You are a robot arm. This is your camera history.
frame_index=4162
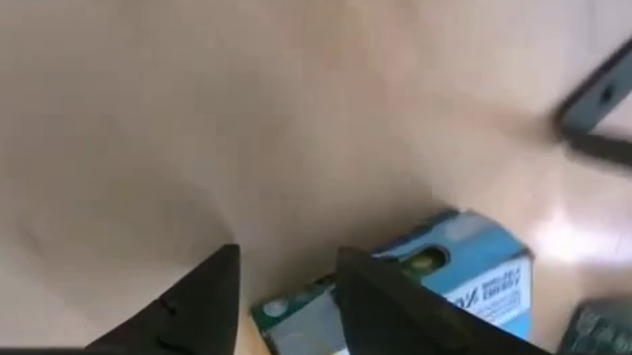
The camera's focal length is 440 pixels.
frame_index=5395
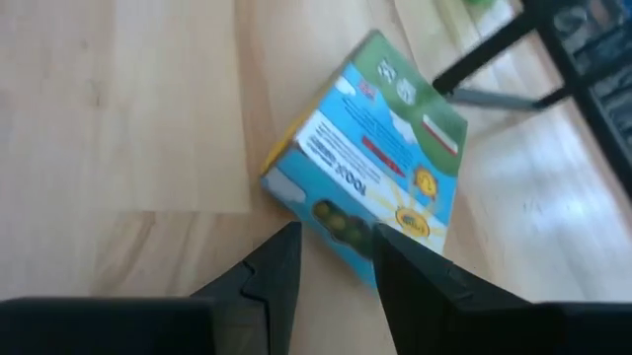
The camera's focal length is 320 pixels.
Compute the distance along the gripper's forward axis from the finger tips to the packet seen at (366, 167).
0.005 metres
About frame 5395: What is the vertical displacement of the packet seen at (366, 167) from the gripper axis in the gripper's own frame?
up: 0.022 metres
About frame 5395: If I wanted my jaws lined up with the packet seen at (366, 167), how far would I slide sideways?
right: 0.007 metres
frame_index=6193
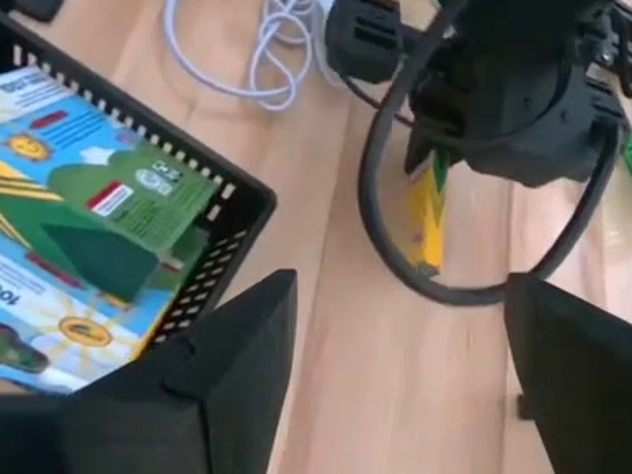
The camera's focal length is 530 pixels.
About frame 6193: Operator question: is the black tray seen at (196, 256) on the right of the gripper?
no
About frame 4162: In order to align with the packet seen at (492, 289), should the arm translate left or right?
right
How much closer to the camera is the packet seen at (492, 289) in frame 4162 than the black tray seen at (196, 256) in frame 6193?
0.138 metres
